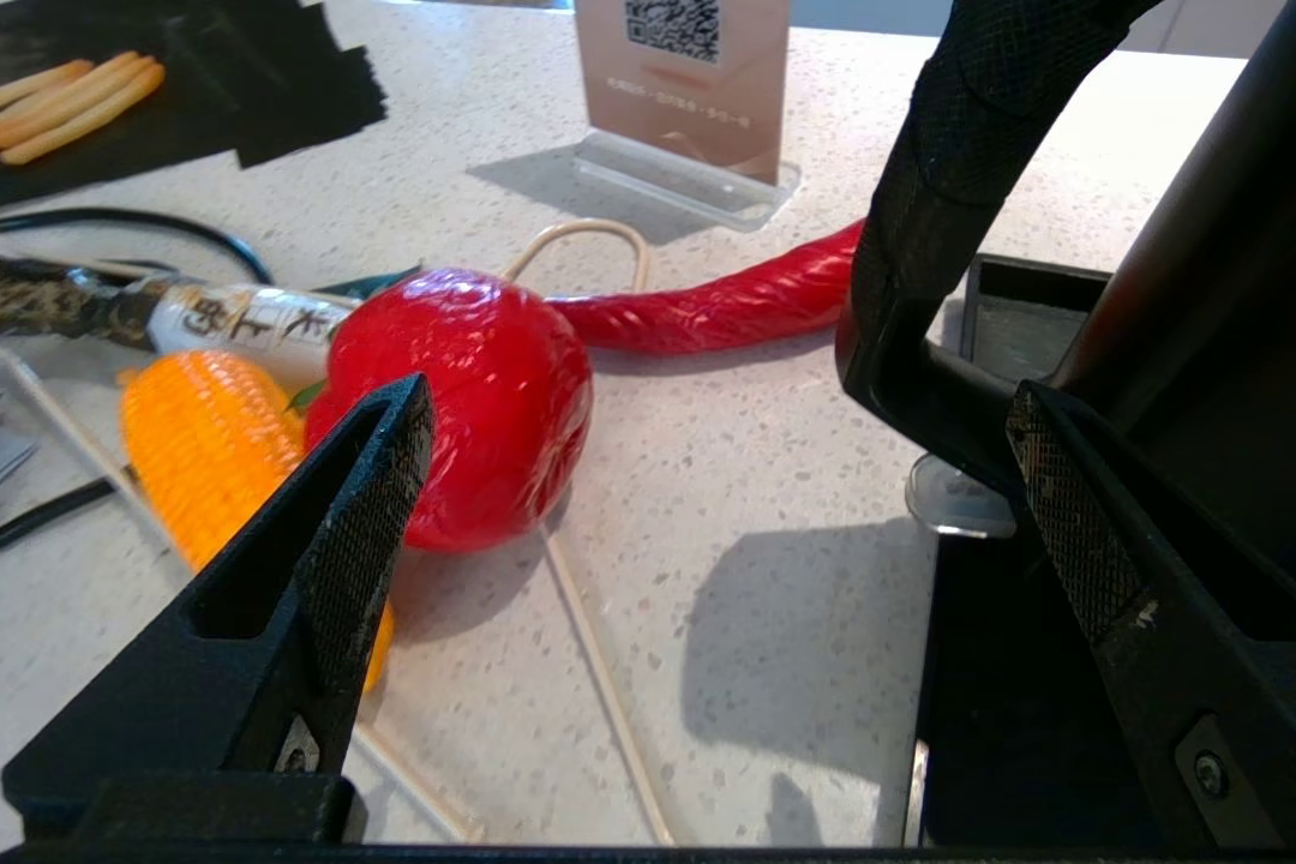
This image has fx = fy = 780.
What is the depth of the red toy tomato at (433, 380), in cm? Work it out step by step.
Physical span: about 7.2 cm
Edges: (358, 308), (557, 500)
Span in the image = sqrt((557 - 358)^2 + (500 - 308)^2) = 277 px
Distance = focal length * physical span / span in the image = 780 * 7.2 / 277 = 20.3 cm
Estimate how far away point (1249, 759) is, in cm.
7.0
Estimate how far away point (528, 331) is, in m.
0.200
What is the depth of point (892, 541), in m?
0.241
